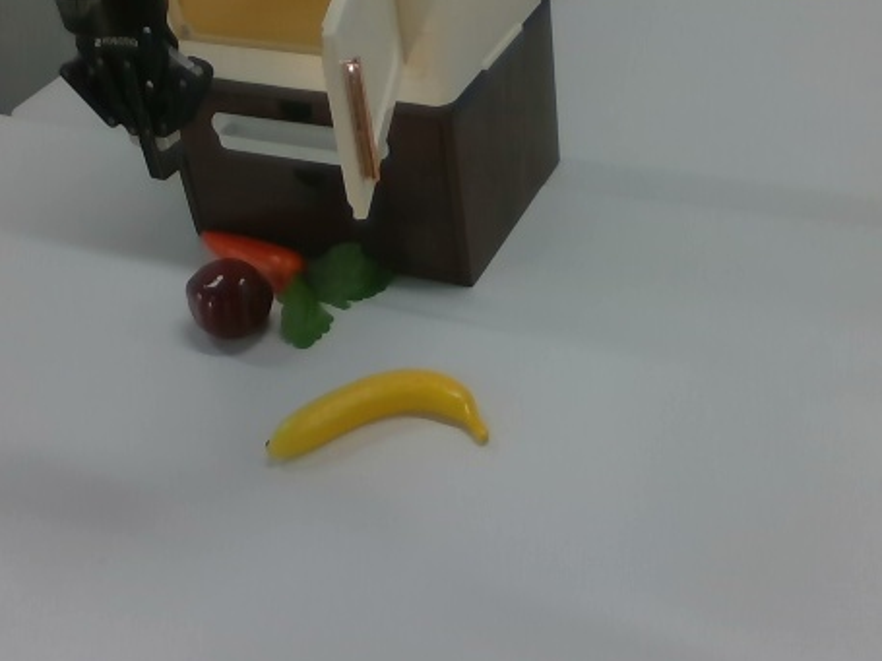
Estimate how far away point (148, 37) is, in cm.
82.1
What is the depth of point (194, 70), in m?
0.83
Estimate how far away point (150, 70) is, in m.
0.84
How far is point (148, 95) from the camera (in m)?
0.86
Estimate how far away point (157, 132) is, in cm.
87.1
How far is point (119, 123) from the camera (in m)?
0.88
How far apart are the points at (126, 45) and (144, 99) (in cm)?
4.1
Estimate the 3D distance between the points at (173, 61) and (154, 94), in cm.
4.5
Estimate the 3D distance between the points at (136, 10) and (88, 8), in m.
0.03
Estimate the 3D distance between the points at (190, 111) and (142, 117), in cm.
3.6
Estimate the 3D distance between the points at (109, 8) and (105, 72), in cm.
6.4
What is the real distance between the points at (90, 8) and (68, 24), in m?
0.03
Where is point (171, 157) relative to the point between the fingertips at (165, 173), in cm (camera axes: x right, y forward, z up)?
0.8, -1.7, 1.1
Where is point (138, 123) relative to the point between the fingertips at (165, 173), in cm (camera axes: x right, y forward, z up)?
-1.4, -3.0, 3.6
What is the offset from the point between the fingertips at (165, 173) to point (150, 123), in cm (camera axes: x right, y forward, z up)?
-0.3, -4.0, 3.5
